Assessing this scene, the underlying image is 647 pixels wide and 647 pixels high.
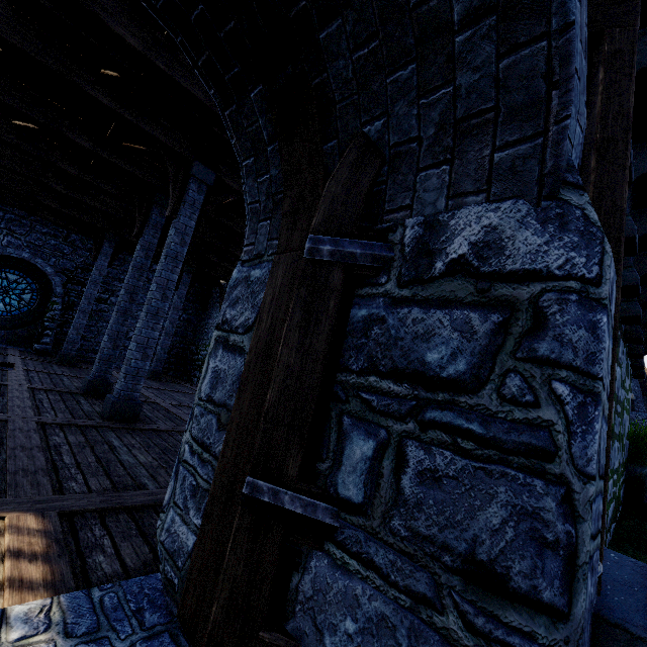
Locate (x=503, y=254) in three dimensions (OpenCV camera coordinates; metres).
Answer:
(0.65, -0.25, 1.16)

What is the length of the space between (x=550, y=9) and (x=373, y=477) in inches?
70.8

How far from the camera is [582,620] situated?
2.78ft

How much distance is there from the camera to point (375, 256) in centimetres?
153

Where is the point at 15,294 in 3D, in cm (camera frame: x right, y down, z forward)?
(-1340, -125, 1408)

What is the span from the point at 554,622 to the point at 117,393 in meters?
6.90

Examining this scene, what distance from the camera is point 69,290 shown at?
47.4 feet

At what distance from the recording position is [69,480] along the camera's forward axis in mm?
3291

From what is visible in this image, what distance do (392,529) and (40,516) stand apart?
9.63 feet

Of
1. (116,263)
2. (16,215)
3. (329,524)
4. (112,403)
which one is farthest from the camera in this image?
(116,263)

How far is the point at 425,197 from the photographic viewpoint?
1.47m

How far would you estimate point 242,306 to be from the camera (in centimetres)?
236

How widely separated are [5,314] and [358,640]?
18.8m

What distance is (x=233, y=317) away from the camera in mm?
2404

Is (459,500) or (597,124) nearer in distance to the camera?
(459,500)

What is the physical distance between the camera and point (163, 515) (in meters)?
2.29

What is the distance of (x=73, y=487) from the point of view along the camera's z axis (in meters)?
3.17

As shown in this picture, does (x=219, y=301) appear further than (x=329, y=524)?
Yes

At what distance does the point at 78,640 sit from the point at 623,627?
2290mm

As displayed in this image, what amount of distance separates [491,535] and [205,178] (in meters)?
7.76

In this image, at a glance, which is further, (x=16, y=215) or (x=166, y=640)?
(x=16, y=215)

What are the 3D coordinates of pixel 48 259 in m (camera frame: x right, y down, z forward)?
(-11.86, -2.76, 13.92)

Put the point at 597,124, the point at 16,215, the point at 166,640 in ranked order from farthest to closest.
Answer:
the point at 16,215
the point at 166,640
the point at 597,124
